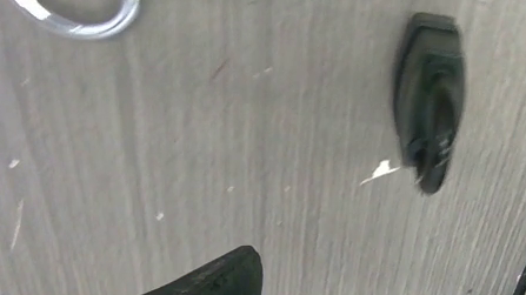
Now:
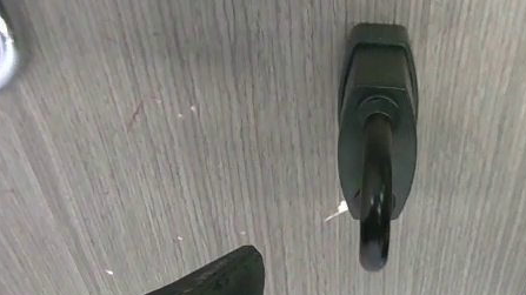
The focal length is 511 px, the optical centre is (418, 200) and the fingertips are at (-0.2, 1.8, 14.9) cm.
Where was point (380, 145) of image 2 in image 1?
[448, 98]
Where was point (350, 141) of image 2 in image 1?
[416, 96]
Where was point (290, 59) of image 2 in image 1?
[357, 36]
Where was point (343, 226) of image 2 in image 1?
[375, 189]
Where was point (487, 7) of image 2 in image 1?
[521, 10]
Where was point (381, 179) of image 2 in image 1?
[448, 124]
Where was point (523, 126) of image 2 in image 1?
out of view
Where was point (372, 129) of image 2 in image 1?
[440, 85]
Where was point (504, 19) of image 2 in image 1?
out of view
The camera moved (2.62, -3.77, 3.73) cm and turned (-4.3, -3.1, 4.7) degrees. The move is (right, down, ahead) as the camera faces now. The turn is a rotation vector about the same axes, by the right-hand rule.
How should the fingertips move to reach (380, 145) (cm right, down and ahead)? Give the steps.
Same point in image 1: (448, 98)
Lens distortion: small
With the camera's turn undone = (448, 98) rotated by (4.3, 3.1, -4.7) degrees = (466, 54)
Parallax in y = 54 - 145 = -91 px
Pixels from centre = 54 - 200 = -146 px
Depth = (focal length × move down - pixels from centre × move ahead) / parallax = (511 × (-3.77) - (-146) × 3.73) / (-91) = (-1926.47 - (-544.58)) / (-91) = -1381.89 / (-91) = 15.2 cm
Right of the camera = (x - centre x) × depth / focal length = (380 - 418) × 15.2 / 511 = -1.1 cm
Down from the camera = (y - centre y) × depth / focal length = (145 - 200) × 15.2 / 511 = -1.6 cm
From the fingertips = (right, down, depth) - fingertips = (-1.1, -1.6, 15.2) - (-0.2, 1.8, 14.9) = (-0.9, -3.4, 0.3) cm
Between the fingers? no
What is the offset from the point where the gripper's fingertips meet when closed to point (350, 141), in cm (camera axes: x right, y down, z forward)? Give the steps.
Same point in image 1: (416, 96)
Lens distortion: small
With the camera's turn undone = (416, 96) rotated by (4.3, 3.1, -4.7) degrees = (434, 55)
Parallax in y = 55 - 141 = -86 px
Pixels from centre = 55 - 200 = -145 px
Depth = (focal length × move down - pixels from centre × move ahead) / parallax = (511 × (-3.77) - (-145) × 3.73) / (-86) = (-1926.47 - (-540.85)) / (-86) = -1385.62 / (-86) = 16.1 cm
Right of the camera = (x - centre x) × depth / focal length = (350 - 418) × 16.1 / 511 = -2.1 cm
Down from the camera = (y - centre y) × depth / focal length = (141 - 200) × 16.1 / 511 = -1.9 cm
From the fingertips = (right, down, depth) - fingertips = (-2.1, -1.9, 16.1) - (-0.2, 1.8, 14.9) = (-1.9, -3.7, 1.2) cm
Between the fingers? no
